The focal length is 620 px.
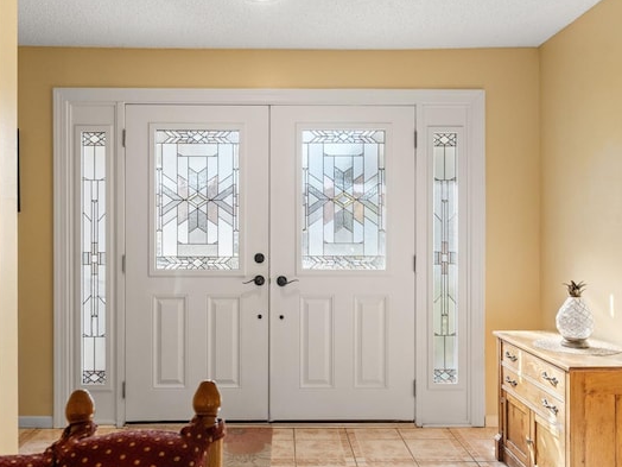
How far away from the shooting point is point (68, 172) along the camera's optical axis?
3891mm

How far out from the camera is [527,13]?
3.44 meters

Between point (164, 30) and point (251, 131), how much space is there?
81cm

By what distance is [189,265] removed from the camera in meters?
3.98

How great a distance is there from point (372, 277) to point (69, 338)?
199cm

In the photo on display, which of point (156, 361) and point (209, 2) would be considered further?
point (156, 361)

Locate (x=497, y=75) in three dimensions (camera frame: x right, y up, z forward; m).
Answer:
(1.21, 1.02, 4.04)

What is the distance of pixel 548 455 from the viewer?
2.81 meters

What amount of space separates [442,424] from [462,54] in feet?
7.88

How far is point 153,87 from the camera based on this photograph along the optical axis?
156 inches

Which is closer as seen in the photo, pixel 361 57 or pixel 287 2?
pixel 287 2

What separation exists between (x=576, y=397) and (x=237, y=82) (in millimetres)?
2676

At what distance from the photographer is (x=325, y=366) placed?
13.2 ft

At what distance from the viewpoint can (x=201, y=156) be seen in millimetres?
3978

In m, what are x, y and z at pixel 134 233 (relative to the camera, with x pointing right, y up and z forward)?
(-1.14, 0.00, 3.94)

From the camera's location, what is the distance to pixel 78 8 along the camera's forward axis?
3.29 m

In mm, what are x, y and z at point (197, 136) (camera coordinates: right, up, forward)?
(-737, 632, 3986)

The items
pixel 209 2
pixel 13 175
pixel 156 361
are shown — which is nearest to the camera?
pixel 13 175

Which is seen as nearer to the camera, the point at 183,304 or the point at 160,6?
the point at 160,6

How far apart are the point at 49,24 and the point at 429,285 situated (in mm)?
2796

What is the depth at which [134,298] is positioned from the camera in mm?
3953

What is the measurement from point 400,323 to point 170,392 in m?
1.57

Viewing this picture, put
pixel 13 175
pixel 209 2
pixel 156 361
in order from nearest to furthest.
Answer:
pixel 13 175 < pixel 209 2 < pixel 156 361
